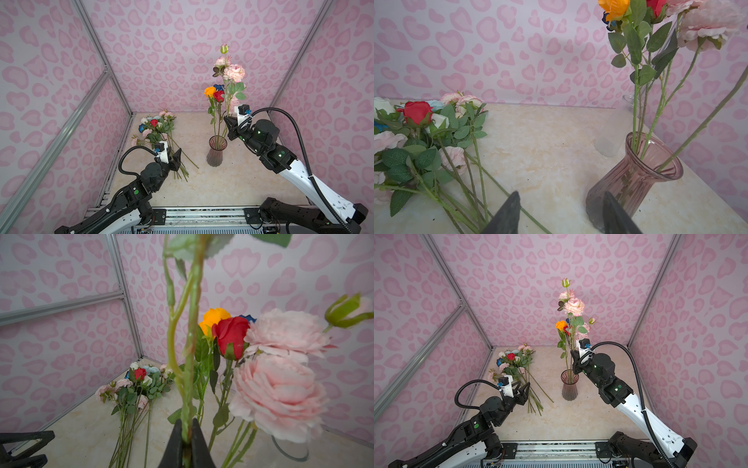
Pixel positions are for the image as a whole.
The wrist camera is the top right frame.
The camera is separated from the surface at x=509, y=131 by 50.9 centimeters.
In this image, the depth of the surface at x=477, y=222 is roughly 29.1 centimeters.
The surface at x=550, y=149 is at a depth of 49.8 centimeters.
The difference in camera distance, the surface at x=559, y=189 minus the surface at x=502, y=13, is -7.5 centimeters.
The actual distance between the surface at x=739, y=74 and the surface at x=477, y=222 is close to 90.1 centimeters.
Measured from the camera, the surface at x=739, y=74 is 54.4 centimeters away.
